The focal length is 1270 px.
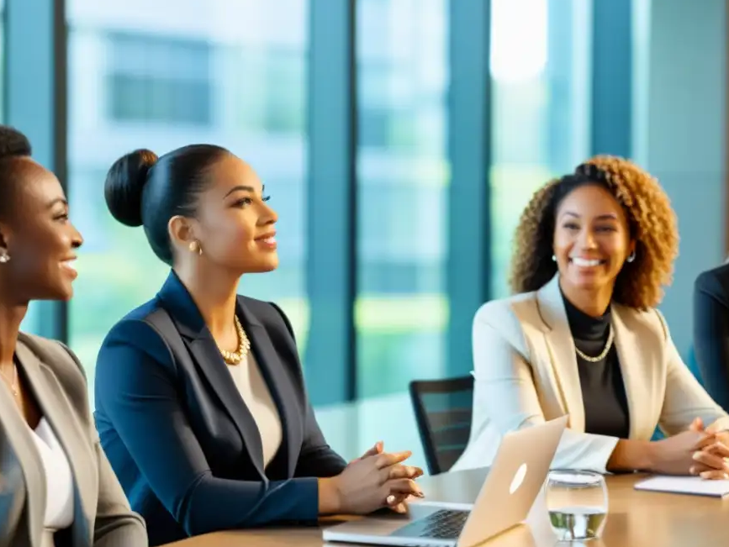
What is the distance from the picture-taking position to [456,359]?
5.99 meters

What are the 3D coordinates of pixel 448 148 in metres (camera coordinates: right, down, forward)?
(0.39, -0.58, 5.86)

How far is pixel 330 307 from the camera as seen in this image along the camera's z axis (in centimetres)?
517

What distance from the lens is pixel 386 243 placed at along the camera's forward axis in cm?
547

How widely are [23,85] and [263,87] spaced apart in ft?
4.34

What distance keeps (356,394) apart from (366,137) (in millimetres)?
1063

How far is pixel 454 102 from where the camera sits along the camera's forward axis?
5.85 metres

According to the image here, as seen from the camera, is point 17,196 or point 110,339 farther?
point 110,339

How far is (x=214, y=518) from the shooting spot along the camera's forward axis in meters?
2.29

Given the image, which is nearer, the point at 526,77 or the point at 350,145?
the point at 350,145

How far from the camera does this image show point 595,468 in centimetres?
290

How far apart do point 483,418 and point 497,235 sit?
9.61 feet

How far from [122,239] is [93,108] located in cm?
47

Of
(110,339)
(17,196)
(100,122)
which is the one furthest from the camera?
(100,122)

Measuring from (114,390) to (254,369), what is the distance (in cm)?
36

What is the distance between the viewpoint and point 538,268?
11.4 feet

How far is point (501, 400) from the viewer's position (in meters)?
3.12

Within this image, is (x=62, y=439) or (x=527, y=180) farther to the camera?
(x=527, y=180)

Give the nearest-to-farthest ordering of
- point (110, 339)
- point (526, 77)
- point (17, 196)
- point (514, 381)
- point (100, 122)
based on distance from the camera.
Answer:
point (17, 196) < point (110, 339) < point (514, 381) < point (100, 122) < point (526, 77)

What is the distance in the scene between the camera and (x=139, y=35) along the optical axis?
4.35m

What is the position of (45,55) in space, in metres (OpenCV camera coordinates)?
(-0.93, -0.64, 3.70)

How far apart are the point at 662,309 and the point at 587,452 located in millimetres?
3647

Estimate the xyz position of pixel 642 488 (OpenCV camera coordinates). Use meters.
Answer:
(0.58, 0.45, 2.67)
